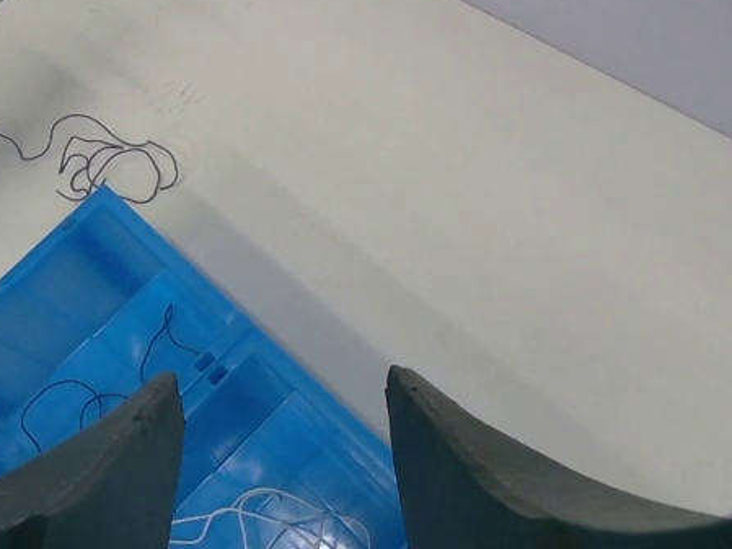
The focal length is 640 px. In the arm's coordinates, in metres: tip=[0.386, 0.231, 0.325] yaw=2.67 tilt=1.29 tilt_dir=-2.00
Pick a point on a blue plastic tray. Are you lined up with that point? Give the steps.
Blue plastic tray: pixel (101, 302)
Going straight down, the gripper lands at: (359, 512)
Error right in the image: about -0.190 m
Error up in the image: about 0.156 m
Image right, in the arm's axes = (cos(yaw), sin(yaw)) = (cos(2.67), sin(2.67)) = (-0.891, 0.454)
Image up, in the arm's axes = (-sin(yaw), cos(yaw)) = (-0.454, -0.891)
Move = error right * image right + error up * image up = -0.190 * (-0.891, 0.454) + 0.156 * (-0.454, -0.891) = (0.098, -0.225) m
New position = tip + move = (0.386, 0.231) + (0.098, -0.225) = (0.484, 0.006) m
Distance to move = sqrt(0.098^2 + (-0.225)^2) = 0.245 m
Lined up (within 0.02 m)? 0.245 >= 0.02, so no
